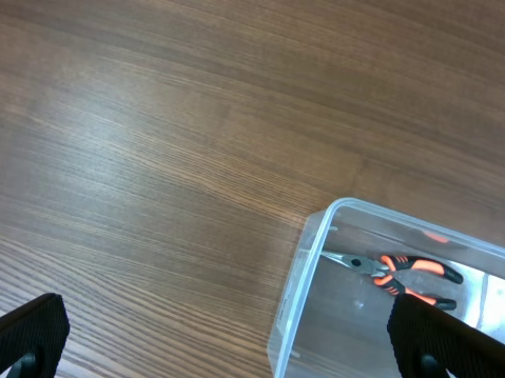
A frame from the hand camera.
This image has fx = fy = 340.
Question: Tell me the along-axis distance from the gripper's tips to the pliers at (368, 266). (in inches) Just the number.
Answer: 9.1

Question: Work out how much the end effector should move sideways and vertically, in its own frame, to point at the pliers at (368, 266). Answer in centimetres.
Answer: 15.1 right, then 17.1 down

